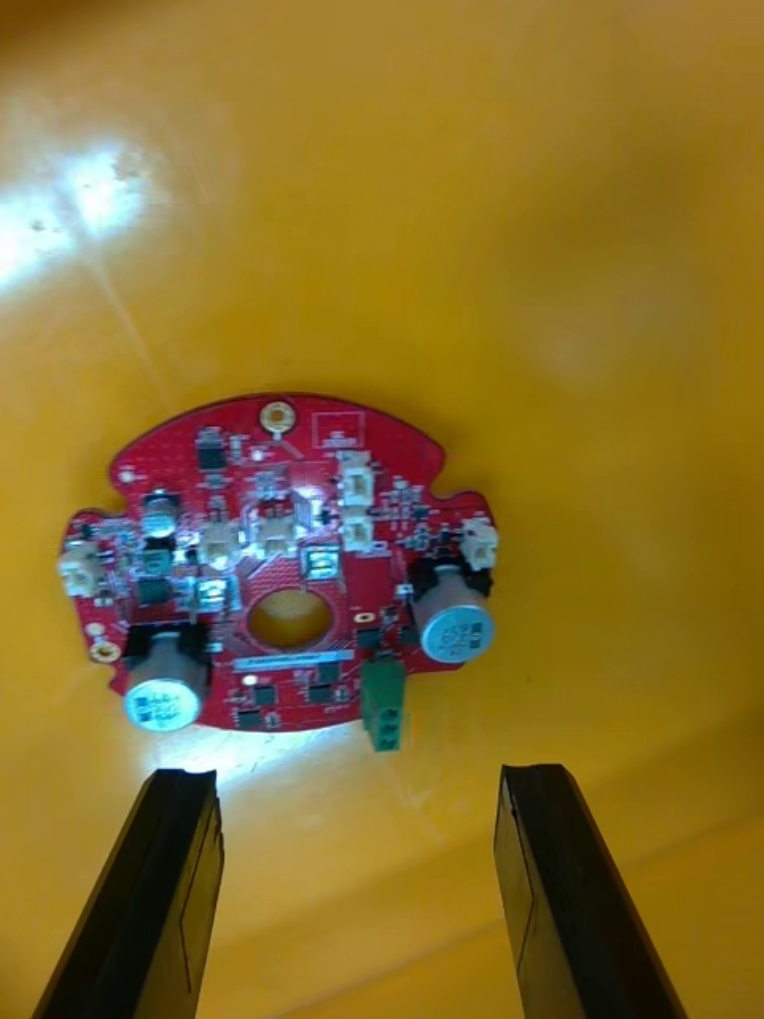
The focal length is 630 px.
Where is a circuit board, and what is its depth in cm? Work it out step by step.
Position in the image: (287, 566)
Endpoints: (60, 548), (492, 585)
Apparent size = sqrt((492 - 60)^2 + (585 - 548)^2) = 434 px
True size: about 8.9 cm
Distance from the camera = focal length * true size / apparent size = 630 * 8.9 / 434 = 12.9 cm
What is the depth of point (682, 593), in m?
0.163
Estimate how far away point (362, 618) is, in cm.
14.4
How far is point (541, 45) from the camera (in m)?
0.115
